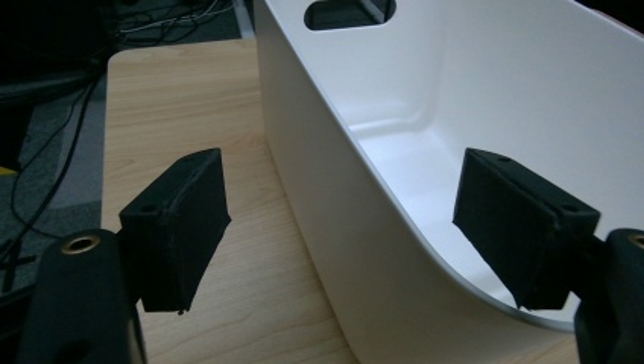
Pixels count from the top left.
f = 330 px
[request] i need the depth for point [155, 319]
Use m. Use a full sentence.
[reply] In this image, the depth of point [155, 319] is roughly 0.205 m.
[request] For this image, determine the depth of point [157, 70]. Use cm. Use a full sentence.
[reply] The z-distance from the camera to point [157, 70] is 36.1 cm.
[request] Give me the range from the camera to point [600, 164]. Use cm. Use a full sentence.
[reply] In this image, the depth of point [600, 164] is roughly 22.6 cm.
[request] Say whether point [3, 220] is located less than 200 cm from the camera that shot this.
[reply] Yes
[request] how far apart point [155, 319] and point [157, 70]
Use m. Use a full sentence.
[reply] A straight line from point [155, 319] to point [157, 70] would be 0.272 m long.
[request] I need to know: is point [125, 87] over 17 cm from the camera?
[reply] Yes
